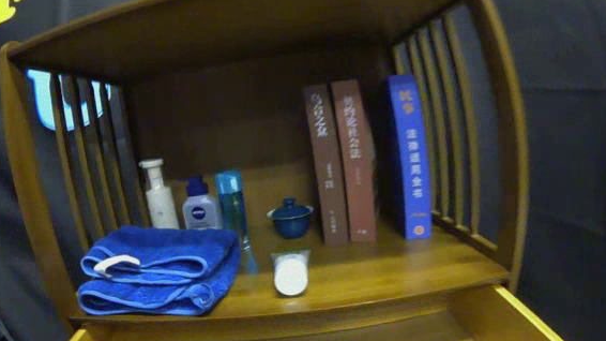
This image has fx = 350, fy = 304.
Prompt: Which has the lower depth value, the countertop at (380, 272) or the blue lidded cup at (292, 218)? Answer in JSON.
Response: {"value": "countertop"}

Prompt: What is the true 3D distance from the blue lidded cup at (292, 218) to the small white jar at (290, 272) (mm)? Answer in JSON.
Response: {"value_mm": 187}

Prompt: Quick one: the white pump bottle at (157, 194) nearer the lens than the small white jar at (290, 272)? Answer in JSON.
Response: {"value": false}

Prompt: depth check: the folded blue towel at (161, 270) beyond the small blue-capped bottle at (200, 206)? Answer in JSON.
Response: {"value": false}

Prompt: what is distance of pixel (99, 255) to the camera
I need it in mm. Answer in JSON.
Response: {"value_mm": 348}

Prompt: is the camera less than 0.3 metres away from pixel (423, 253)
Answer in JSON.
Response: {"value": false}

